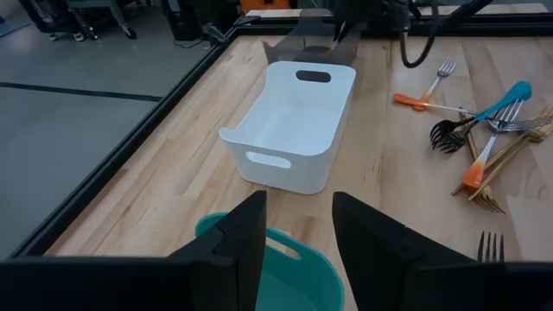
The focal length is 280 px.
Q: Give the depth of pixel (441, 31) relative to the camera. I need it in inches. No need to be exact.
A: The depth is 25 in.
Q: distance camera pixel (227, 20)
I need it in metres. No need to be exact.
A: That's 2.94 m.
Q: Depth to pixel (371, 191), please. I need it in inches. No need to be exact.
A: The camera is 14 in from pixel (371, 191).
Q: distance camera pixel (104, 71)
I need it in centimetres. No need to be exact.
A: About 286 cm.
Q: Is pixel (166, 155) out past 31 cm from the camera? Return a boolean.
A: true
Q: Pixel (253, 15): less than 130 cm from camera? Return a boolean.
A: true
